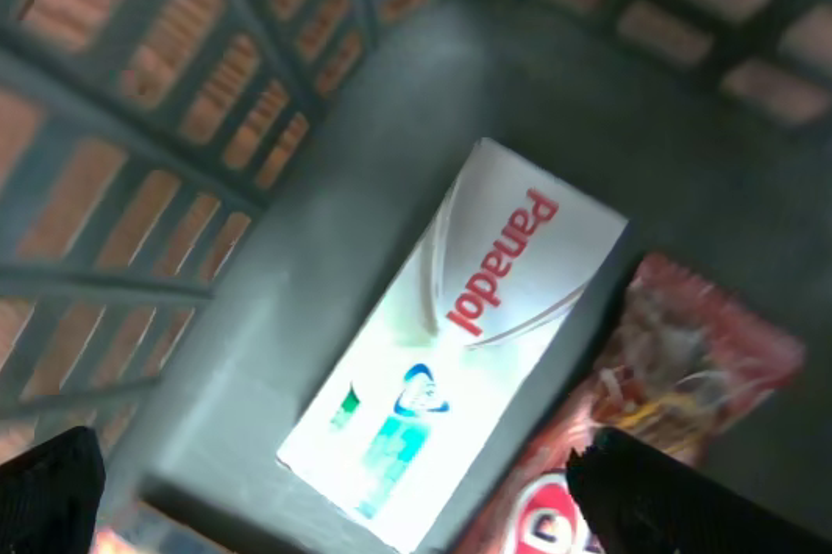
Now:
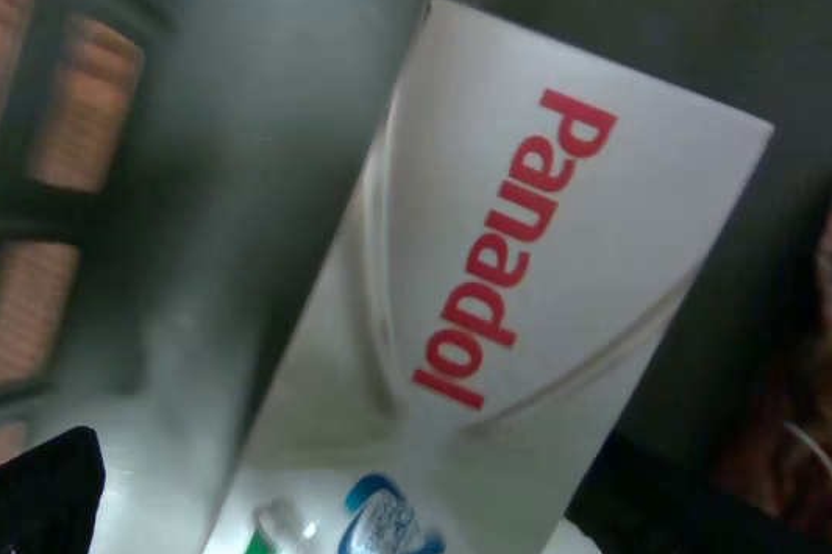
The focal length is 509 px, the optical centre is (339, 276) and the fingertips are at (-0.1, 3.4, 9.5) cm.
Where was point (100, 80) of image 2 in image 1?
[281, 149]
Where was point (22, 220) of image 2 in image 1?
[222, 184]
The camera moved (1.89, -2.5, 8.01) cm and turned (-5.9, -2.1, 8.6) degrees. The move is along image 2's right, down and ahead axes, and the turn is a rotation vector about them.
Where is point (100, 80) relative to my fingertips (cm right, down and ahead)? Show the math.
Match in image 1: (281, 149)
Lens distortion: small
With the camera's turn undone = (281, 149) rotated by (5.9, 2.1, -8.6) degrees = (275, 102)
Disparity in x = 275 - 100 = 175 px
Pixels from centre = 275 - 339 = -64 px
Depth = (focal length * move right - pixels from centre * move ahead) / disparity = (509 * 1.89 - (-64) * 8.01) / 175 = (962.01 - (-512.64)) / 175 = 1474.65 / 175 = 8.4 cm
Right of the camera = (x - centre x) * depth / focal length = (100 - 339) * 8.4 / 509 = -3.9 cm
Down from the camera = (y - centre y) * depth / focal length = (80 - 276) * 8.4 / 509 = -3.2 cm
Offset = (right, down, depth) - fingertips = (-3.9, -3.2, 8.4) - (-0.1, 3.4, 9.5) = (-3.8, -6.6, -1.1) cm
Would closing now pinch that exact spot? no
